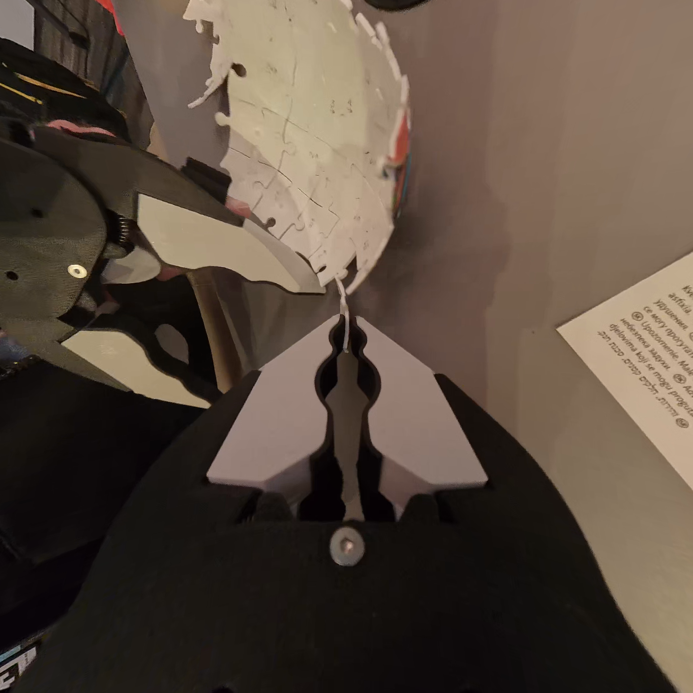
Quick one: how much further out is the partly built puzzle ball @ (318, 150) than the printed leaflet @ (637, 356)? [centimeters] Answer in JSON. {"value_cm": 5.0}
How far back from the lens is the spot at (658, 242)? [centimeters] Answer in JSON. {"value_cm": 8.8}
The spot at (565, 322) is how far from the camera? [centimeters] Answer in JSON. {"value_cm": 10.4}
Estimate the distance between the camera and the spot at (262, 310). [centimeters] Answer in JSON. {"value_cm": 21.4}
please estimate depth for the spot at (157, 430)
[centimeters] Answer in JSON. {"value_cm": 25.2}
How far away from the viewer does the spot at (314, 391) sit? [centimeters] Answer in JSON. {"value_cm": 8.7}
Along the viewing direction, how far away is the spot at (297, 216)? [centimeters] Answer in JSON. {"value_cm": 16.5}
